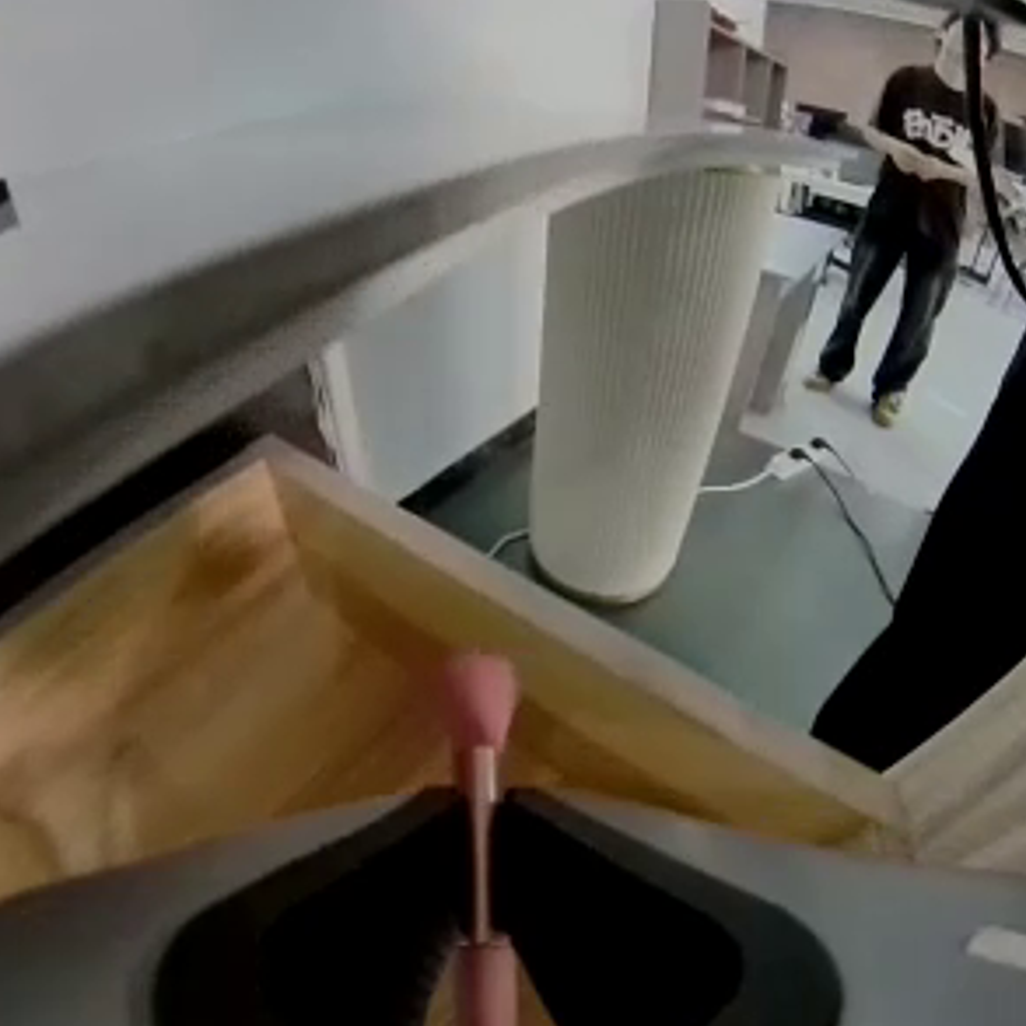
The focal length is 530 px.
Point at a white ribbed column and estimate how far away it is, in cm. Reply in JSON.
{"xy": [656, 271], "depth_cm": 53.9}
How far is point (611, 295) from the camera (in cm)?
58.8
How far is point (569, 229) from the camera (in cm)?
57.9
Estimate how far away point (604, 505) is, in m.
0.808
